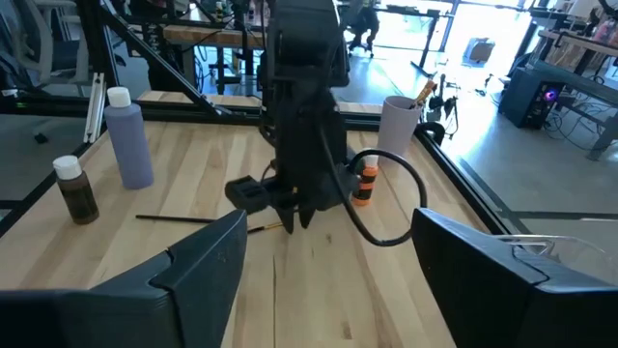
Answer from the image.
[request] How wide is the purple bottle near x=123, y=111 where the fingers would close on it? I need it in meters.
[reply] My estimate is 0.049 m.
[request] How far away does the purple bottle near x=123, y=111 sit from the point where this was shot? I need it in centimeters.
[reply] Looks like 45.6 cm.
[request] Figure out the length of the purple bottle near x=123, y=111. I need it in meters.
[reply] I make the purple bottle near x=123, y=111 about 0.166 m.
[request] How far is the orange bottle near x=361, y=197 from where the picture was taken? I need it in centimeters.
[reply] 53.6 cm or so.
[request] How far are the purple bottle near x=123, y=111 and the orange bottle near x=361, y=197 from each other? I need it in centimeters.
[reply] ~39.4 cm
